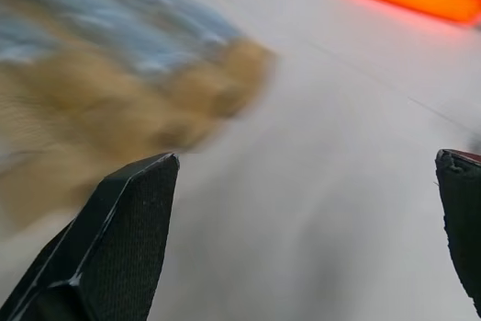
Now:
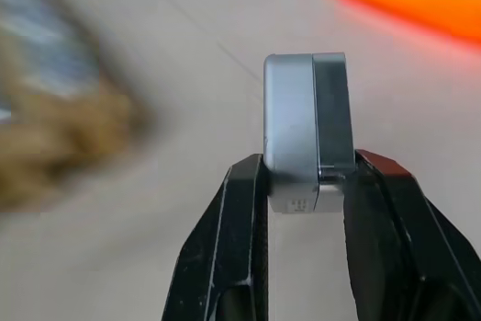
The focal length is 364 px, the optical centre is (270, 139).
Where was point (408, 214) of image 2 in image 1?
on the gripper
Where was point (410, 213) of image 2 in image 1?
on the gripper
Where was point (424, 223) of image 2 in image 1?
on the gripper
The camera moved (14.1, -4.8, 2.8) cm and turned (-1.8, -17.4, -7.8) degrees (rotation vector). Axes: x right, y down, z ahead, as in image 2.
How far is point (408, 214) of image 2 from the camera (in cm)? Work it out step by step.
Match in image 1: it moves with the camera, so can't triangulate
Depth ~ 6.5 cm
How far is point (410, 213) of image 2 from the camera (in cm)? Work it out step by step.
Match in image 1: it moves with the camera, so can't triangulate
Depth ~ 6.5 cm
